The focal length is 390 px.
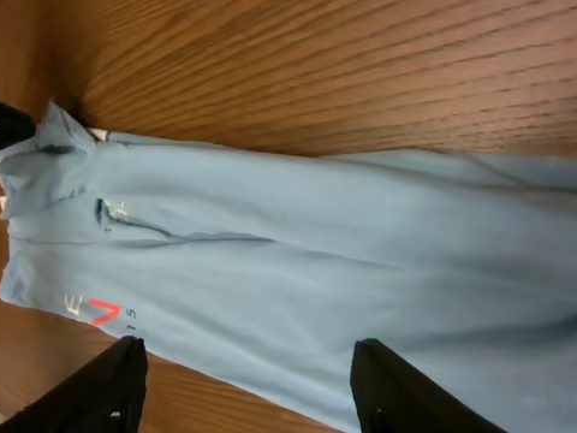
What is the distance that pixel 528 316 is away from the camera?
22.2cm

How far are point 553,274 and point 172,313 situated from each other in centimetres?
29.5

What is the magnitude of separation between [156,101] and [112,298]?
0.223 metres

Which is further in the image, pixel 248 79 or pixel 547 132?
pixel 248 79

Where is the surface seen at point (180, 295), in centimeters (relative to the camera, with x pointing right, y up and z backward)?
(-10.0, -7.3, -35.3)

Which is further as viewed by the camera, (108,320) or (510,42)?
(108,320)

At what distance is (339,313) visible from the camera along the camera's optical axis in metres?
0.278

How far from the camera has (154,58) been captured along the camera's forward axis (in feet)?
1.042

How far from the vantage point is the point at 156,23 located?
0.309 metres

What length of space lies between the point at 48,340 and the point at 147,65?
0.415m

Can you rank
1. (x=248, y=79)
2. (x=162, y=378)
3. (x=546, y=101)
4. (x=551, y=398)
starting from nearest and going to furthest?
1. (x=546, y=101)
2. (x=551, y=398)
3. (x=248, y=79)
4. (x=162, y=378)

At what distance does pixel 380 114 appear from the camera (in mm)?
240

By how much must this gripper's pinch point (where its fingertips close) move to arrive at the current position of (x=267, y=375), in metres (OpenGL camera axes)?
(-0.008, -0.097, -0.227)

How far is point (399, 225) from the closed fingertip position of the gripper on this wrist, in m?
0.172

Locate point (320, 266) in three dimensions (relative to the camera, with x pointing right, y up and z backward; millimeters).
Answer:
(21, -35, -278)

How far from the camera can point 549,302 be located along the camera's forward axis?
0.709 feet

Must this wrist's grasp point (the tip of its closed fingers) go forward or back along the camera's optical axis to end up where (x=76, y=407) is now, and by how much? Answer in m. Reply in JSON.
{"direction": "back", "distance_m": 0.037}

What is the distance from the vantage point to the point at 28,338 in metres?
0.543

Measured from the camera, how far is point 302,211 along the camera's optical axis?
27.7 cm

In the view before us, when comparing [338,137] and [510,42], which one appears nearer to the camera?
[510,42]

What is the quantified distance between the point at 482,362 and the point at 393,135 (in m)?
0.142

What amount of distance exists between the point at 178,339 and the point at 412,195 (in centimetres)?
25.6

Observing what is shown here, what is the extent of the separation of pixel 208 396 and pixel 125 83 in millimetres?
301

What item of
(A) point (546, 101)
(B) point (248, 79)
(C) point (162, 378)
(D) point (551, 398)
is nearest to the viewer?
(A) point (546, 101)

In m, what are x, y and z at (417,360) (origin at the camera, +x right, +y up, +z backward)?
(0.081, -0.091, -0.256)

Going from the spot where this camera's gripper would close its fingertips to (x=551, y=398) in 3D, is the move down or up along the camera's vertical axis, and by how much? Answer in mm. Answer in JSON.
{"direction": "down", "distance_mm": 64}

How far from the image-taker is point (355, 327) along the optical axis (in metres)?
0.274
